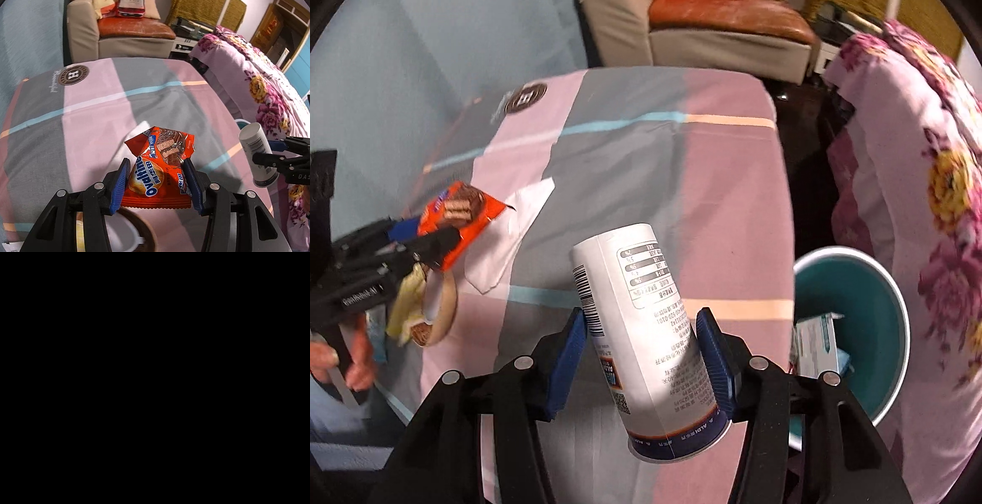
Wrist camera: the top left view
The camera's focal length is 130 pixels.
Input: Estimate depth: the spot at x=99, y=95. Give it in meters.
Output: 0.245 m
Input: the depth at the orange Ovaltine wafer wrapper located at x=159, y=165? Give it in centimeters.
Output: 9.9 cm
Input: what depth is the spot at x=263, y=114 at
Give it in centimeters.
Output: 40.5 cm
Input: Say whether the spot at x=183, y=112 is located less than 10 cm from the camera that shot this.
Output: no
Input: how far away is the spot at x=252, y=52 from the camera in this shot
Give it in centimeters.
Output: 66.1 cm
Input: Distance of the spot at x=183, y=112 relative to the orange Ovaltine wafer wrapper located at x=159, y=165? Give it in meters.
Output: 0.188 m
